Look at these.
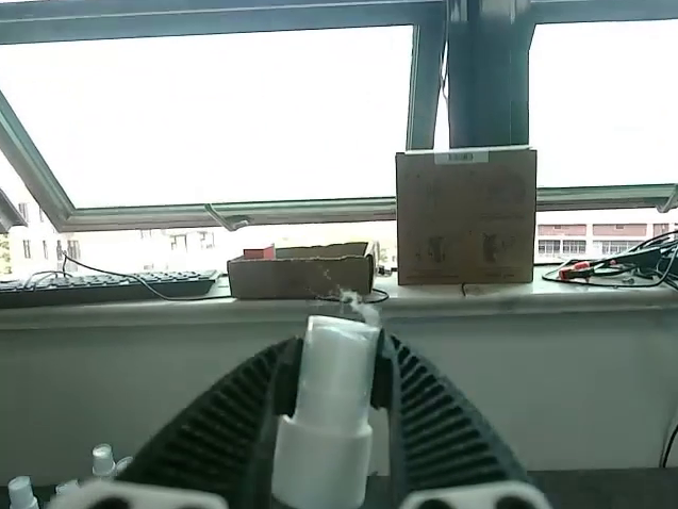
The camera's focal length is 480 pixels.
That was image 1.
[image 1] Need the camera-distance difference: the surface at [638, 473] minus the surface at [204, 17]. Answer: -159 millimeters
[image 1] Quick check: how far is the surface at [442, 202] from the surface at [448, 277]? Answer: 103 millimeters
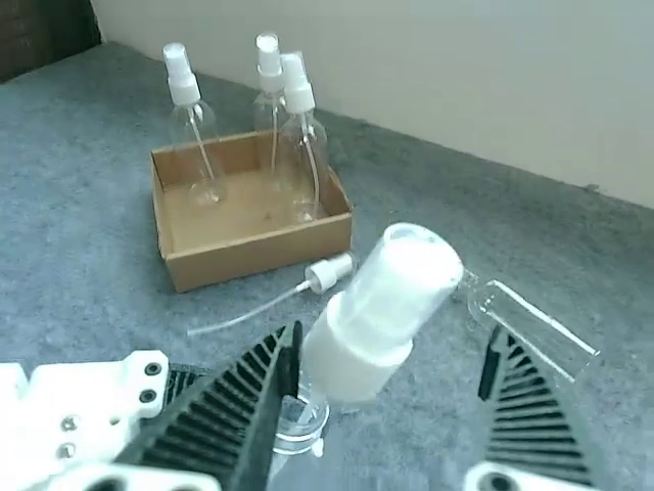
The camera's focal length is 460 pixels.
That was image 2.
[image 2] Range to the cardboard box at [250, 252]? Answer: 368 millimeters
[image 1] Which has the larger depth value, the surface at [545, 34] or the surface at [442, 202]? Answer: the surface at [545, 34]
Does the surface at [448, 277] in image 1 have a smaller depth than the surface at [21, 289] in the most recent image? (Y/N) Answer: N
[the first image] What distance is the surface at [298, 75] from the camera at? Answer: 857 millimeters
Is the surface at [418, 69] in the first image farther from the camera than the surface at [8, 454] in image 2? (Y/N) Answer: Y
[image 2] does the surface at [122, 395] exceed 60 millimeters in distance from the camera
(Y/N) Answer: Y
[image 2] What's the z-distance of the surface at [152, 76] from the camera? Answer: 647 millimeters
